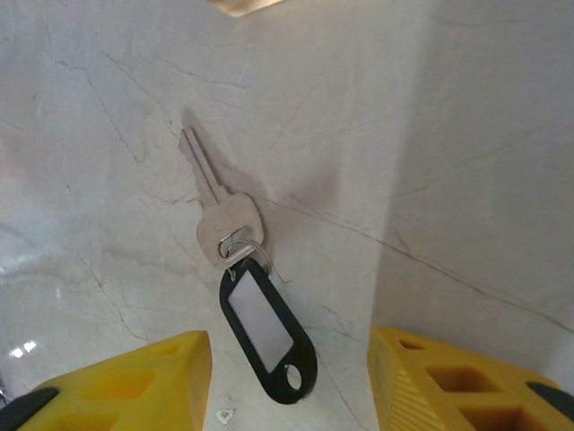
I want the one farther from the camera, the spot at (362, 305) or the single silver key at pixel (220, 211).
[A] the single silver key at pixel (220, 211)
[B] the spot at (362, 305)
[A]
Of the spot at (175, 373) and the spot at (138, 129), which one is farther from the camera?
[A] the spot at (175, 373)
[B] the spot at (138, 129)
[B]
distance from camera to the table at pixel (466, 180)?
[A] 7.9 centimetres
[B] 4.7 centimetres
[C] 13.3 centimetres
[A]
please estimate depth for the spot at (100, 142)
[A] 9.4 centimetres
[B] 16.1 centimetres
[B]
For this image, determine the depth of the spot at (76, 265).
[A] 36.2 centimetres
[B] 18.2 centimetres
[B]
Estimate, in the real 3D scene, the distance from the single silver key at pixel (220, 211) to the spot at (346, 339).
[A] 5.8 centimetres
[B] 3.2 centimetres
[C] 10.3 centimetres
[A]
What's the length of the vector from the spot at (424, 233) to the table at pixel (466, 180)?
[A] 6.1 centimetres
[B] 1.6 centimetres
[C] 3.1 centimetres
[B]
